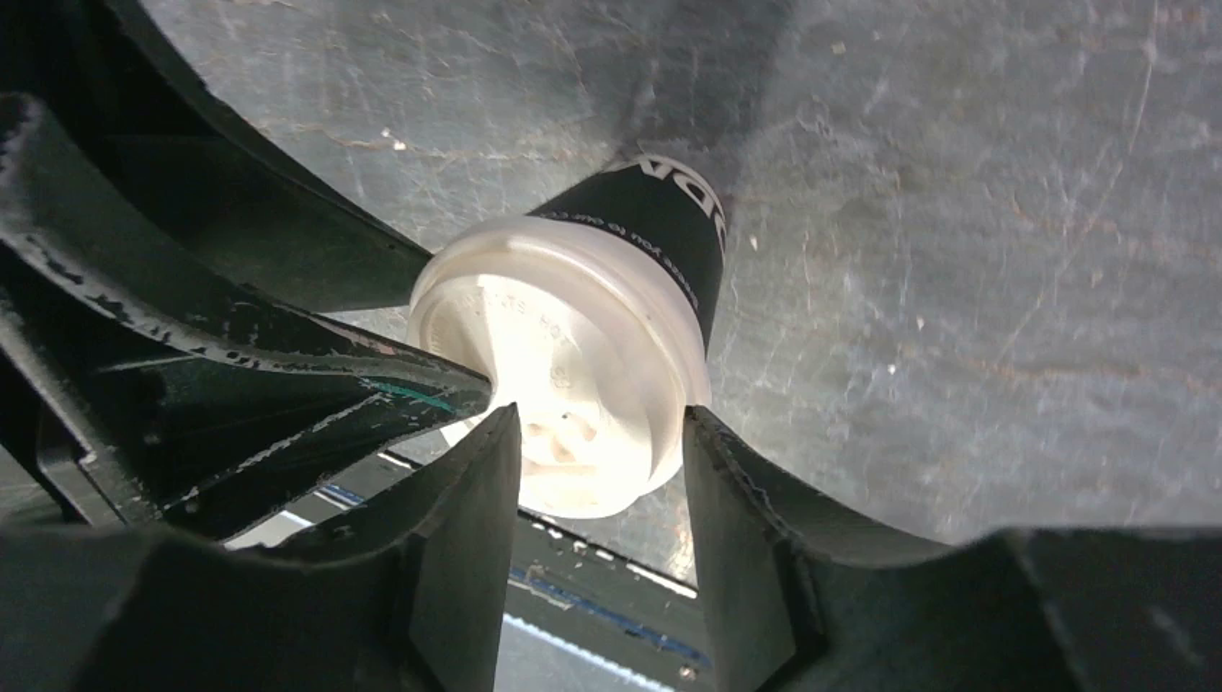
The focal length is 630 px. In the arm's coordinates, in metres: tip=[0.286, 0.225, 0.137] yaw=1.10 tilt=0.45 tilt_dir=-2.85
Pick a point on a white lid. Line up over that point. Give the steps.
White lid: pixel (549, 306)
Going straight down, the gripper lands at: (608, 405)
Error right in the image ≈ -0.015 m
Error up in the image ≈ 0.025 m
Image right, in the arm's axes = (cos(yaw), sin(yaw)) = (cos(1.10), sin(1.10)) = (0.454, 0.891)
Image up, in the arm's axes = (-sin(yaw), cos(yaw)) = (-0.891, 0.454)
Move = error right × image right + error up × image up = -0.015 × (0.454, 0.891) + 0.025 × (-0.891, 0.454) = (-0.029, -0.002) m
New position = tip + move = (0.286, 0.225) + (-0.029, -0.002) = (0.257, 0.223) m
Length of the move = √((-0.029)² + (-0.002)²) = 0.029 m
Lined up before moving (within 0.02 m)? 0.029 ≥ 0.02, so no
